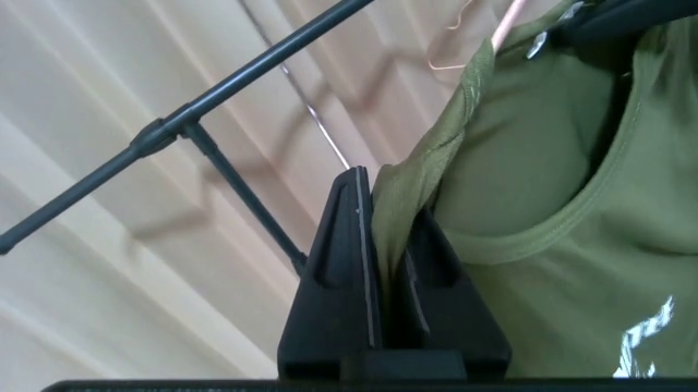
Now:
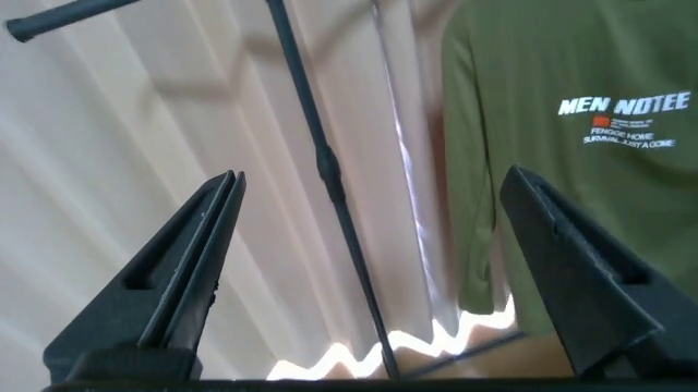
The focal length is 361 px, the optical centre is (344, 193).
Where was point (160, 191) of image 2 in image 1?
[165, 320]
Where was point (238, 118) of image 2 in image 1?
[219, 235]
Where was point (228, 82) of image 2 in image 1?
[203, 207]
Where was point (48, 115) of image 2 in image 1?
[48, 285]
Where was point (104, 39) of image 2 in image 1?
[82, 208]
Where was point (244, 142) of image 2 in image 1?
[231, 254]
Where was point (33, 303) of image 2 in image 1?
out of view
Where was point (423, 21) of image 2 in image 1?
[362, 105]
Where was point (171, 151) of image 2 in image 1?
[165, 284]
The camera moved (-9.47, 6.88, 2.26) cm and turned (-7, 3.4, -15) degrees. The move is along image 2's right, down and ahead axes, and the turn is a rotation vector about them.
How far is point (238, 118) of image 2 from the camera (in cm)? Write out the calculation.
In image 1: (219, 235)
Lens distortion: small
Corrected for the turn = (219, 235) rotated by (7, -3.4, 15) degrees = (194, 154)
Disparity in x = 194 - 238 = -44 px
Pixels from centre = 194 - 344 = -150 px
Depth = (focal length · move right - pixels from centre · move ahead) / disparity = (361 · (-9.47) - (-150) · 2.26) / (-44) = (-3418.67 - (-339)) / (-44) = -3079.67 / (-44) = 70.0 cm
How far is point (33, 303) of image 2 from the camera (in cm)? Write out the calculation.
In image 1: out of view, so can't triangulate
Depth ≈ 80.7 cm
